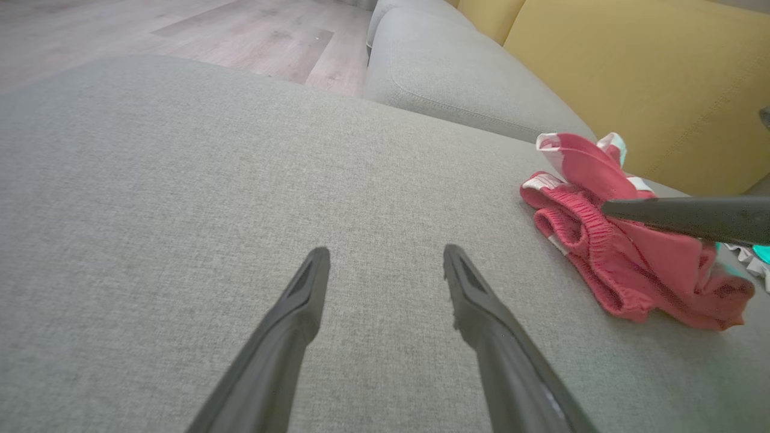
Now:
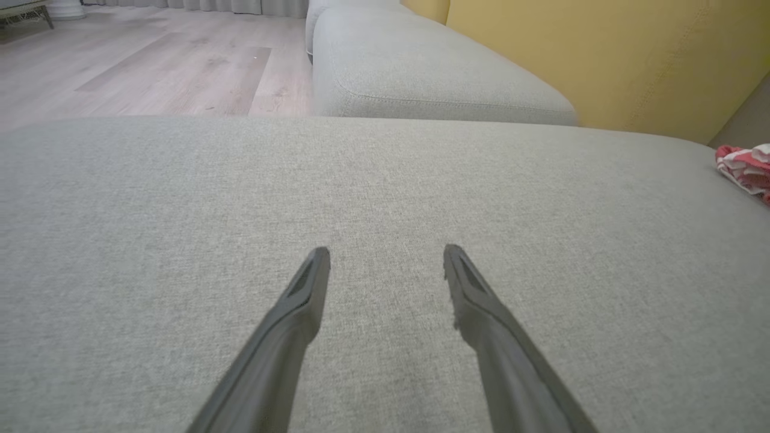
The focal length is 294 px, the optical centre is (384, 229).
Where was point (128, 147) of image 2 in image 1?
[224, 89]
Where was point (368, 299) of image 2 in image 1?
[385, 228]
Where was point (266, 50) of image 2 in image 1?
[328, 34]
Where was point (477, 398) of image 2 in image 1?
[445, 301]
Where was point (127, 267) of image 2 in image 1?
[226, 168]
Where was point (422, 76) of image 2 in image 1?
[467, 87]
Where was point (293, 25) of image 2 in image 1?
[359, 15]
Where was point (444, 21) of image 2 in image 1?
[502, 43]
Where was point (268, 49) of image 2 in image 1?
[331, 33]
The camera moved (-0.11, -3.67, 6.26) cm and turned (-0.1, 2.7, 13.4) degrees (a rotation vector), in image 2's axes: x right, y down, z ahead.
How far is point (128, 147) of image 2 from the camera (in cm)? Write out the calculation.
In image 1: (224, 89)
Lens distortion: too large to triangulate
Estimated depth ~ 23.9 cm
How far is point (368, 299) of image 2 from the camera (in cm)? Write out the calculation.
In image 1: (385, 228)
Lens distortion: small
Without the rotation = (385, 228) rotated by (0.1, -2.7, -13.4) degrees = (371, 229)
Parallax in y = 229 - 299 = -70 px
Pixels from centre = 229 - 229 = 0 px
Depth = (focal length * move down - pixels from centre * move ahead) / parallax = (294 * (-3.67) - 0 * 6.26) / (-70) = (-1078.98 - 0) / (-70) = -1078.98 / (-70) = 15.4 cm
